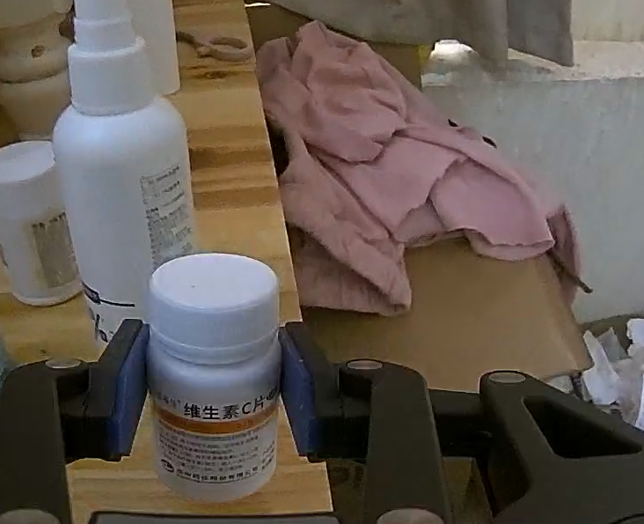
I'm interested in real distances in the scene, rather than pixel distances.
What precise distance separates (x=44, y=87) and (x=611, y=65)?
2.720ft

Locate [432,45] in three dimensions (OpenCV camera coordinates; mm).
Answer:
(149, -274, 808)

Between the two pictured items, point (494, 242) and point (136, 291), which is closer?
point (136, 291)

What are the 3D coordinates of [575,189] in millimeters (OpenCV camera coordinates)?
(393, -100, 951)

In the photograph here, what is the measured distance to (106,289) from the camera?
0.609 ft

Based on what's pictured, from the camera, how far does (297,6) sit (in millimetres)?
745

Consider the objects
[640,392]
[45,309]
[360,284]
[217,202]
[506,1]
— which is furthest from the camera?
[640,392]

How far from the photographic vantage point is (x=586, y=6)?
935mm

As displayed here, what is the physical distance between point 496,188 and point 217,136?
29.5 centimetres

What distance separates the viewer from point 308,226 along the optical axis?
442 mm

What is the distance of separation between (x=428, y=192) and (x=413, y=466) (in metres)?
0.478

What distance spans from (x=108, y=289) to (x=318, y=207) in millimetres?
284

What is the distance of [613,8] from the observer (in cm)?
94.4

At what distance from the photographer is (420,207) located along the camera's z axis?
21.16 inches

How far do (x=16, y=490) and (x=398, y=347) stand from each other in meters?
0.431

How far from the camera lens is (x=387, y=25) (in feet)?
2.499

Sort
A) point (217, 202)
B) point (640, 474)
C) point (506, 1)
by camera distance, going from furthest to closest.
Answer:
point (506, 1), point (217, 202), point (640, 474)

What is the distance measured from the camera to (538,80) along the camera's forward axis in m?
0.836

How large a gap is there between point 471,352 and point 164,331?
0.402 meters

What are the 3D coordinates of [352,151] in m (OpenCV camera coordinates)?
(0.026, -0.091, 0.542)

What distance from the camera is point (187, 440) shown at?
121mm

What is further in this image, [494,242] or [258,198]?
[494,242]

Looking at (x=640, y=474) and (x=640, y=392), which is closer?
(x=640, y=474)
